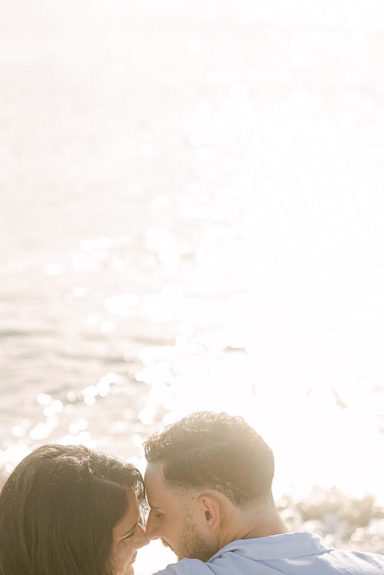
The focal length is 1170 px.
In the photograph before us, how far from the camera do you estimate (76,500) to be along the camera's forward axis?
2631 millimetres

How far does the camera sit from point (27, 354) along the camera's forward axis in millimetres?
8180

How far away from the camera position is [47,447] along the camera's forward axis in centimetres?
269

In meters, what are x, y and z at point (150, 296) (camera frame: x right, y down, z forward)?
(-0.33, 0.08, 9.40)

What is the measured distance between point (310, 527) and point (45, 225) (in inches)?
246

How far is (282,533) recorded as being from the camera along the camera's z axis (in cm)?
256

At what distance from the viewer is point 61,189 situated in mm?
12791

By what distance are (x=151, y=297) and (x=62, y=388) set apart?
6.33 ft

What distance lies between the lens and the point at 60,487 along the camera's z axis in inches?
104

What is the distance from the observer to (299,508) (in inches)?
234

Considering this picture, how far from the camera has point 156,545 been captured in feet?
17.2

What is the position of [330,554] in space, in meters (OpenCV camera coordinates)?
(0.30, 0.58, 2.47)

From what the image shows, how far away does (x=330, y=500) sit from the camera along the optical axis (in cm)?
598

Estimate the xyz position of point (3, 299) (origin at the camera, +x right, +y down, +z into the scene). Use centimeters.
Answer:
(-149, 10, 935)
